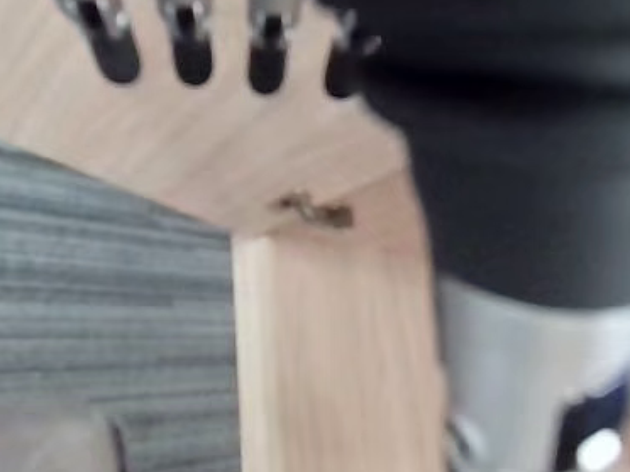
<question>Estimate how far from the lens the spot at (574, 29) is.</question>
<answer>Its depth is about 4.1 cm.</answer>
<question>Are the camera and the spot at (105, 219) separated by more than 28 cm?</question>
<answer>yes</answer>
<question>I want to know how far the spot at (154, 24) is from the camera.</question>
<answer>That's 29.5 cm.</answer>
